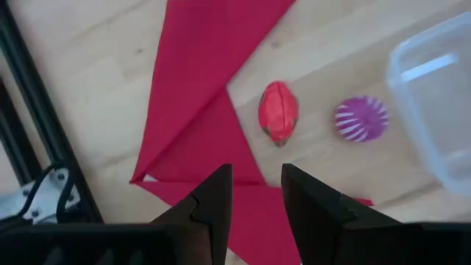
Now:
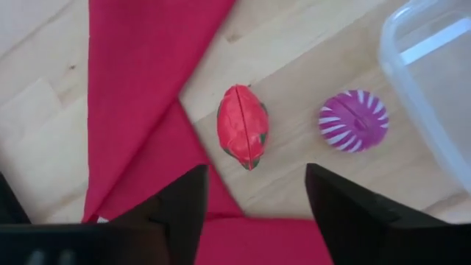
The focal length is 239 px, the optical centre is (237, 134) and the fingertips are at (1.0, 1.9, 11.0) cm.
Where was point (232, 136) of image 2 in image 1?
[272, 119]
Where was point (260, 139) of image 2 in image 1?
[292, 123]
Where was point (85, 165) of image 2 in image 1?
[140, 131]
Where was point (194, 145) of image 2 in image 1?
[235, 124]
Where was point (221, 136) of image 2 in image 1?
[261, 118]
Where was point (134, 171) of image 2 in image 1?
[182, 142]
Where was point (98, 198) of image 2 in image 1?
[150, 159]
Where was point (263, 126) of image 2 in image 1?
[295, 114]
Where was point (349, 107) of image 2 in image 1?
[360, 107]
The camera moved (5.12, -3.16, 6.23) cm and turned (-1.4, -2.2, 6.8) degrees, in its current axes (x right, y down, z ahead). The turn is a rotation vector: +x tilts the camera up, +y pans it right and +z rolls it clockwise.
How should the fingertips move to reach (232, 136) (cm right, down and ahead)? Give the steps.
In image 1: (272, 119)
Lens distortion: small
Corrected for the turn = (272, 119) rotated by (1.4, 2.2, -6.8) degrees = (279, 108)
Disparity in x = 279 - 232 = 47 px
Pixels from centre = 279 - 237 = 42 px
Depth = (focal length * move right - pixels from centre * move ahead) / disparity = (239 * 5.12 - 42 * 6.23) / 47 = (1223.68 - 261.66) / 47 = 962.02 / 47 = 20.5 cm
Right of the camera = (x - centre x) * depth / focal length = (232 - 237) * 20.5 / 239 = -0.4 cm
Down from the camera = (y - centre y) * depth / focal length = (136 - 134) * 20.5 / 239 = 0.2 cm
From the fingertips = (right, down, depth) - fingertips = (-0.4, 0.2, 20.5) - (1.0, 1.9, 11.0) = (-1.4, -1.7, 9.5) cm
Between the fingers? no
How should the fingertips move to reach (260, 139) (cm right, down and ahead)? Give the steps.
In image 1: (292, 123)
Lens distortion: small
Corrected for the turn = (292, 123) rotated by (1.4, 2.2, -6.8) degrees = (300, 110)
Disparity in x = 300 - 260 = 40 px
Pixels from centre = 300 - 237 = 63 px
Depth = (focal length * move right - pixels from centre * move ahead) / disparity = (239 * 5.12 - 63 * 6.23) / 40 = (1223.68 - 392.49) / 40 = 831.19 / 40 = 20.8 cm
Right of the camera = (x - centre x) * depth / focal length = (260 - 237) * 20.8 / 239 = 2.0 cm
Down from the camera = (y - centre y) * depth / focal length = (139 - 134) * 20.8 / 239 = 0.4 cm
From the fingertips = (right, down, depth) - fingertips = (2.0, 0.4, 20.8) - (1.0, 1.9, 11.0) = (1.0, -1.5, 9.8) cm
Between the fingers? no
